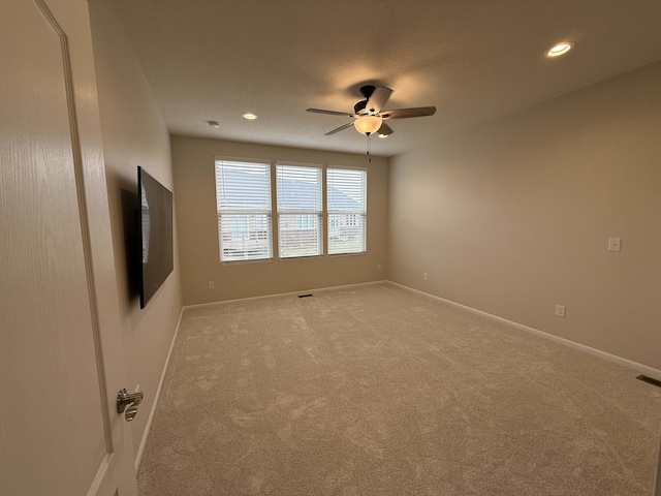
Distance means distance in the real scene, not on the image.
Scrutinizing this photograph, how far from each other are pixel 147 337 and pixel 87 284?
63.5 inches

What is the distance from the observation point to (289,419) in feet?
6.26

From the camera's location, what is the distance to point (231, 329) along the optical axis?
3.46m

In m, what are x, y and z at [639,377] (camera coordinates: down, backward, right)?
(1.11, -2.33, 2.64)

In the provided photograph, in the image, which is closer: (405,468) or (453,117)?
(405,468)

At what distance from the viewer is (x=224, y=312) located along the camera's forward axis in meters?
4.06

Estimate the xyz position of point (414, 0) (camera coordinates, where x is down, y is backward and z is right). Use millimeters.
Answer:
(-1426, -1572, 485)

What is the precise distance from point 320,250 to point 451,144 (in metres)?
2.75

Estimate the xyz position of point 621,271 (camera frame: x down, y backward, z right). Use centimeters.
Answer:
(21, -251, 268)

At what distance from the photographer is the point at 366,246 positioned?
5.45 metres

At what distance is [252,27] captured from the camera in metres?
1.78

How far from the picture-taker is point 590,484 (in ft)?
4.68

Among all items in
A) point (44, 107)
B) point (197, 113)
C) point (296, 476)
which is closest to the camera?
point (44, 107)

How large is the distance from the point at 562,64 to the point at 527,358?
2.61m

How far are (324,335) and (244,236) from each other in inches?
88.0

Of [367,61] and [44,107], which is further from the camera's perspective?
[367,61]

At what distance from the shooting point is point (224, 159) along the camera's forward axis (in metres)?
4.24

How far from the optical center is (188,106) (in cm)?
294

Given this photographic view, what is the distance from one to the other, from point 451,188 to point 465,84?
1844mm

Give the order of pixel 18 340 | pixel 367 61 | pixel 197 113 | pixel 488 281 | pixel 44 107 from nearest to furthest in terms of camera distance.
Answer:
1. pixel 18 340
2. pixel 44 107
3. pixel 367 61
4. pixel 197 113
5. pixel 488 281

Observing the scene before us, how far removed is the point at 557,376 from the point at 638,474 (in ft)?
3.09

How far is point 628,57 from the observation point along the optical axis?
214 cm
